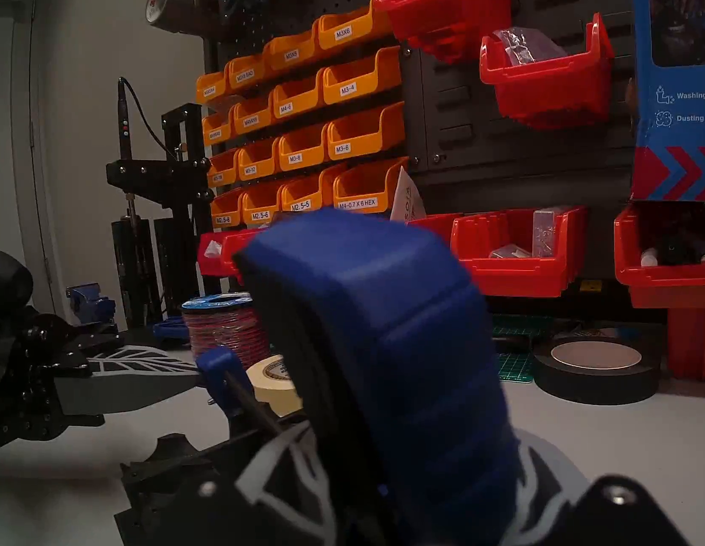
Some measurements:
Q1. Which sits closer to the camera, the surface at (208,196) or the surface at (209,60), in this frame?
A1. That would be the surface at (208,196).

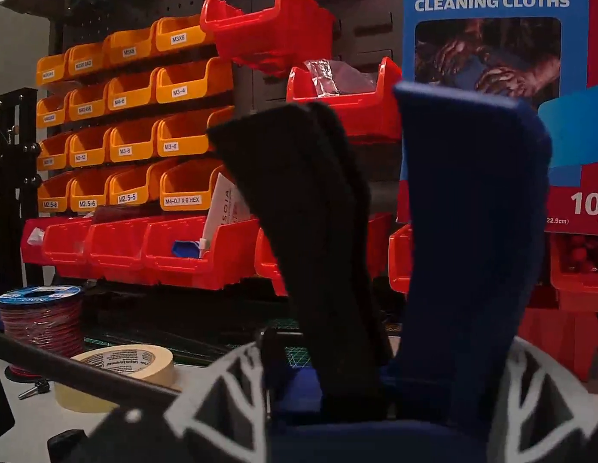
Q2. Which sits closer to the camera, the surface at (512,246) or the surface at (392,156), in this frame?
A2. That would be the surface at (512,246).

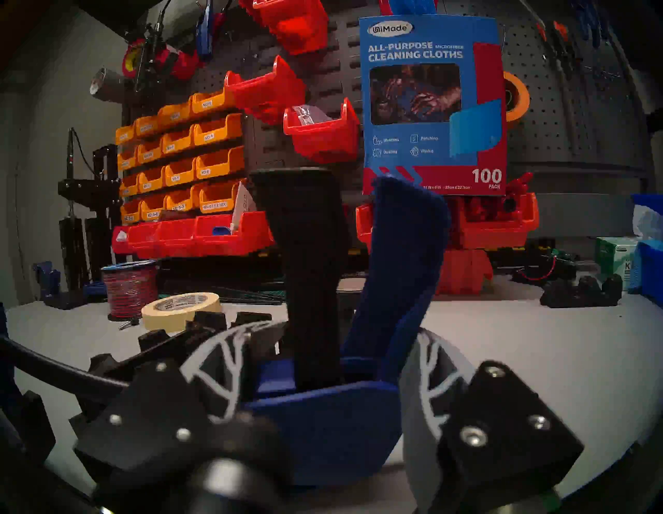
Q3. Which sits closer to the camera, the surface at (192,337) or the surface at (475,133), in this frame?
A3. That would be the surface at (192,337).

